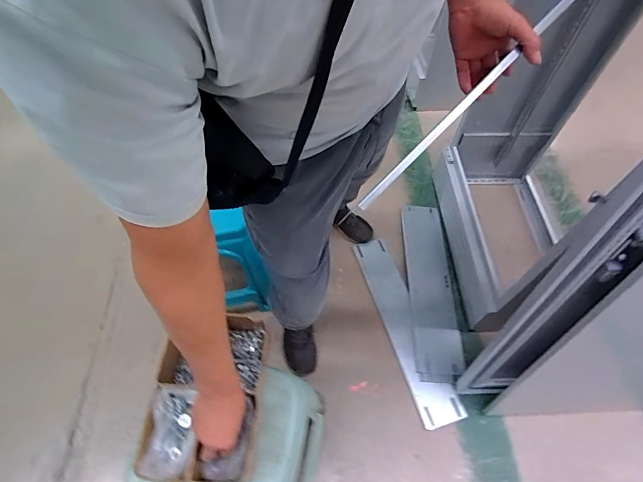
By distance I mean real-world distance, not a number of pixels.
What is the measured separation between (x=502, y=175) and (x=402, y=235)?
1.819ft

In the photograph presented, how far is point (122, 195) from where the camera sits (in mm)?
293

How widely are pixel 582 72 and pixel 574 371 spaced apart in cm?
96.1

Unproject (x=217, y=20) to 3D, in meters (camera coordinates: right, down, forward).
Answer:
(-0.057, -0.120, 0.203)

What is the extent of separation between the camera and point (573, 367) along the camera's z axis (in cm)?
114.9

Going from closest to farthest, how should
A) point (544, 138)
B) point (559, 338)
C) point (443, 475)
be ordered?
1. point (559, 338)
2. point (443, 475)
3. point (544, 138)

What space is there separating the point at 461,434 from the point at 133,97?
123.8 centimetres

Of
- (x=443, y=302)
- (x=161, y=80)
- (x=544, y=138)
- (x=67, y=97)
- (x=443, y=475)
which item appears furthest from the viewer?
(x=544, y=138)

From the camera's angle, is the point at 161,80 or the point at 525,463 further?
the point at 525,463

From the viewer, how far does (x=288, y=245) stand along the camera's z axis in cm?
64.0

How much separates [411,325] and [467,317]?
7.60 inches

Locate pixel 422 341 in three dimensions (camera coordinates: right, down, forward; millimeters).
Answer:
(334, 334, 1246)

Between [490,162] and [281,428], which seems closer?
[281,428]

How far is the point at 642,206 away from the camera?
56.1 cm

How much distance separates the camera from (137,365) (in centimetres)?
120.7

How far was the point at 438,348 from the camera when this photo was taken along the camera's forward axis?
1.233 meters

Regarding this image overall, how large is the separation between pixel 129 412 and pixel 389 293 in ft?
3.015

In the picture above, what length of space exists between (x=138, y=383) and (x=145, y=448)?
68.7 centimetres

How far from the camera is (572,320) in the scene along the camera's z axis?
2.506 feet

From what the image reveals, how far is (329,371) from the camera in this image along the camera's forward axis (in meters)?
1.195

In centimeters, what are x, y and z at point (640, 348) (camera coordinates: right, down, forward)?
(91.8, 31.1, 109.9)

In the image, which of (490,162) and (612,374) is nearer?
(612,374)

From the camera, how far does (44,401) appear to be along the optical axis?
127.1cm
